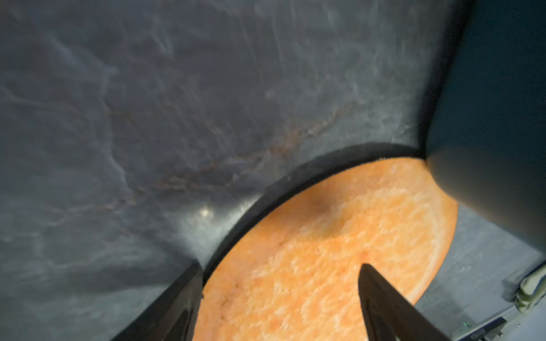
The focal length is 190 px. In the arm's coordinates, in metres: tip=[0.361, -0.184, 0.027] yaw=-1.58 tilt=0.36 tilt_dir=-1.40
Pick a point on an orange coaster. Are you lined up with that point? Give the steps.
Orange coaster: pixel (378, 216)
Spot straight below the gripper: (271, 268)
Offset right in the image ≈ 0.063 m
Offset up in the image ≈ 0.018 m
Image right, in the arm's axes = (cos(yaw), sin(yaw)) = (cos(-1.58), sin(-1.58)) = (-0.009, -1.000)
Image up, in the arm's axes = (-sin(yaw), cos(yaw)) = (1.000, -0.009)
Move = offset right × image right + offset up × image up = 0.063 × (-0.009, -1.000) + 0.018 × (1.000, -0.009) = (0.017, -0.063) m
Target = tip + move = (0.361, -0.184) + (0.017, -0.063) = (0.378, -0.247) m
Distance to move = √(0.017² + (-0.063)²) = 0.065 m
Lined up (within 0.02 m)? 0.065 ≥ 0.02, so no
